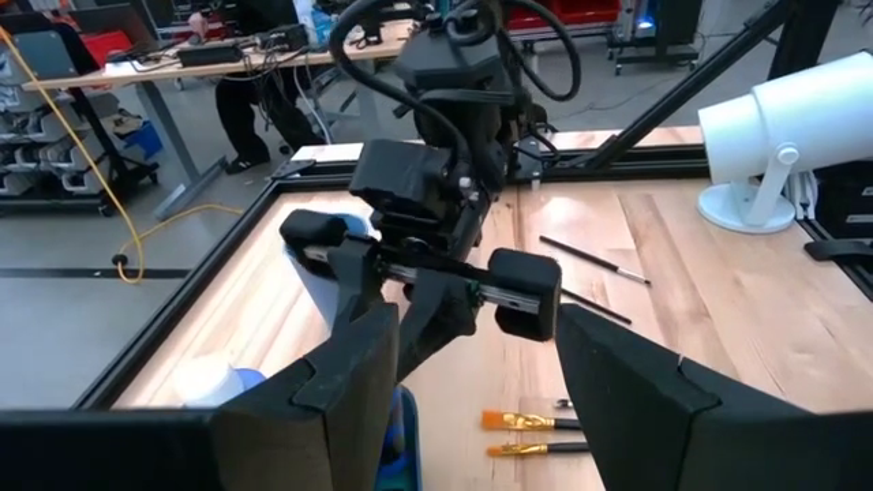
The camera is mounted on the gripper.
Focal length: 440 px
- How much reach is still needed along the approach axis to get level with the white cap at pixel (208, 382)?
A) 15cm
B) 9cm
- B
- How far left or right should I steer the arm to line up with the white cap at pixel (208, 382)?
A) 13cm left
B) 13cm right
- A
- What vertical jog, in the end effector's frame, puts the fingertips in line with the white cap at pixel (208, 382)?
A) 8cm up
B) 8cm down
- B
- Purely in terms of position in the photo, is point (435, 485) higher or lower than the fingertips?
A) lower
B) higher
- A
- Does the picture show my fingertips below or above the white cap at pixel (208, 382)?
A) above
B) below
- A
